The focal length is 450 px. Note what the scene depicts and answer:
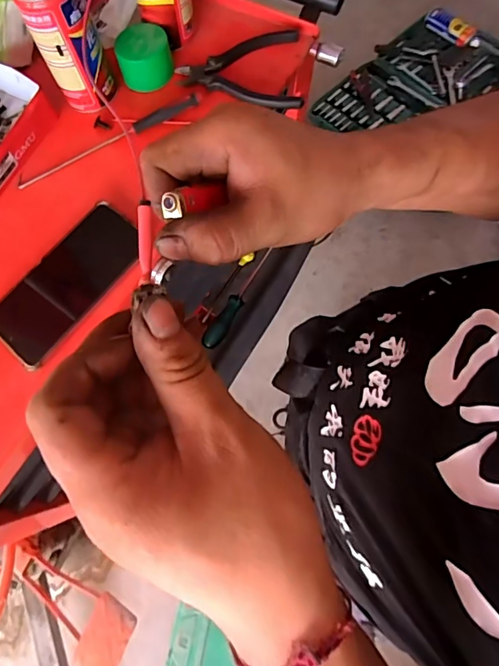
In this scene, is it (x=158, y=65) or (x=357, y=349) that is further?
(x=158, y=65)

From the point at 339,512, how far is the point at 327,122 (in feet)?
4.432

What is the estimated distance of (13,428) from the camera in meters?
0.405

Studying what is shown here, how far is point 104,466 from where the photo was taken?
0.549 ft

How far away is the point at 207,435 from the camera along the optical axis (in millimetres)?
180

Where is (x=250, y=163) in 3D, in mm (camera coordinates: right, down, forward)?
(0, -80, 203)

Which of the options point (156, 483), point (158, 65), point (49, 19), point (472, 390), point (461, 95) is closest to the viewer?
point (156, 483)

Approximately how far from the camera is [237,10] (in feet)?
1.681

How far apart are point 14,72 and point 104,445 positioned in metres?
0.480

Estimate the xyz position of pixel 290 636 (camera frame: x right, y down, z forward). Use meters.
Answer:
(0.011, 0.099, 0.190)

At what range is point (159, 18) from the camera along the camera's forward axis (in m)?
0.445

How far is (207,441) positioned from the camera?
0.590 ft

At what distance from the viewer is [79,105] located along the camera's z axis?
469 millimetres

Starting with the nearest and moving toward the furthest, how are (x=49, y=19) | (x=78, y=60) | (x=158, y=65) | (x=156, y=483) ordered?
(x=156, y=483), (x=49, y=19), (x=78, y=60), (x=158, y=65)

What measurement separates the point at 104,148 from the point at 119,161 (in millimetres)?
25

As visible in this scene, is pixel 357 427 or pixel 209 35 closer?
pixel 357 427

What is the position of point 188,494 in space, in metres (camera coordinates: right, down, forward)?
(-0.023, 0.053, 0.173)

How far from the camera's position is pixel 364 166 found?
0.236 meters

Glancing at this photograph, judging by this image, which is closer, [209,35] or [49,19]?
[49,19]

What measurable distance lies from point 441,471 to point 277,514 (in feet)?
0.414

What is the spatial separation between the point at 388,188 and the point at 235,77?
33.8 cm

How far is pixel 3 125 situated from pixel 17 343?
0.276 m
